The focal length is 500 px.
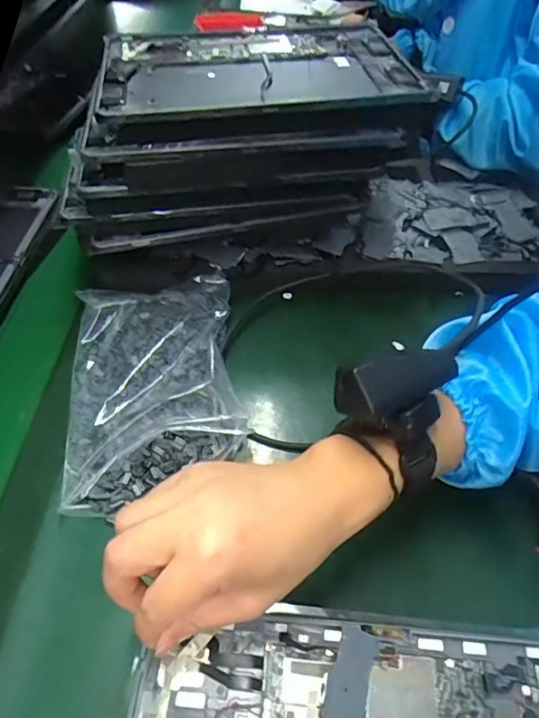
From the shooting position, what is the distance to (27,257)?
0.524 meters

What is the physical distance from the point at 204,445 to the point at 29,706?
189 millimetres

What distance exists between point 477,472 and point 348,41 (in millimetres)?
394

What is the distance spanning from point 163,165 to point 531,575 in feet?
1.308

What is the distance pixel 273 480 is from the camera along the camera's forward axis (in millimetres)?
269

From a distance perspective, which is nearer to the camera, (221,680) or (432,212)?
(221,680)

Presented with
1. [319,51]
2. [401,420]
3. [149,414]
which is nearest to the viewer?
[401,420]

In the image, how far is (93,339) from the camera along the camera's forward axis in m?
0.450

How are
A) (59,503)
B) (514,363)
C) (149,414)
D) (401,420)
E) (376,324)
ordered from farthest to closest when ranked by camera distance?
(376,324), (149,414), (59,503), (514,363), (401,420)

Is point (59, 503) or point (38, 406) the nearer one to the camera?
point (59, 503)

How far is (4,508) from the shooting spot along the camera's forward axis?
36.7 cm

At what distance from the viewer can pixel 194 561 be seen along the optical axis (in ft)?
0.735

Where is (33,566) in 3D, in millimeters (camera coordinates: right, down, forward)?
(-158, 139, 337)

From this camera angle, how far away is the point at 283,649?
288 mm

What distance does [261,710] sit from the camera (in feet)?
0.882

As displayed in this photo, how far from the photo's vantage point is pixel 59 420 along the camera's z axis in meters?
0.410

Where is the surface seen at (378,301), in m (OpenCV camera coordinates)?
(0.109, -0.057, 0.503)

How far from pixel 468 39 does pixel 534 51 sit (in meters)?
0.125

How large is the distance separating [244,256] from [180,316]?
0.090 metres

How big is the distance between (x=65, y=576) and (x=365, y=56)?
473 mm

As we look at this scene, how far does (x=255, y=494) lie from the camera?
0.845 feet

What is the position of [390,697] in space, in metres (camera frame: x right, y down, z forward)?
(0.065, 0.184, 0.272)
